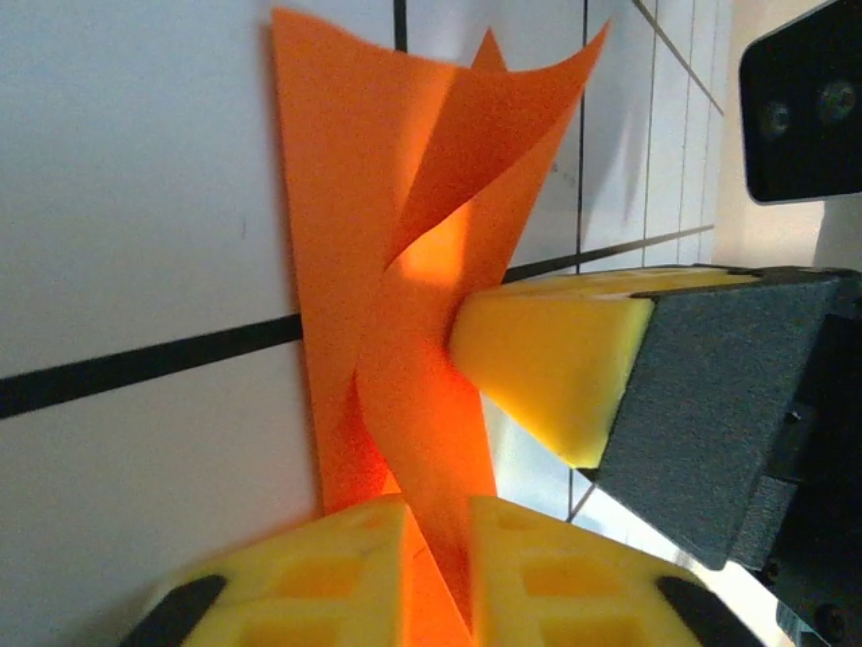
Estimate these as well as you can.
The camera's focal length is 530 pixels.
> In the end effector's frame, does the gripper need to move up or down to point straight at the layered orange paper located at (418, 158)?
up
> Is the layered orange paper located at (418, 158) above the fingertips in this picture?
Yes
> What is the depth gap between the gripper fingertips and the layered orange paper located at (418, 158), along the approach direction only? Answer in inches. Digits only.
1.4
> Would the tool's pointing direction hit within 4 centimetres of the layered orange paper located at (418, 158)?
No
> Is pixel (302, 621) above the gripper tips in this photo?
No
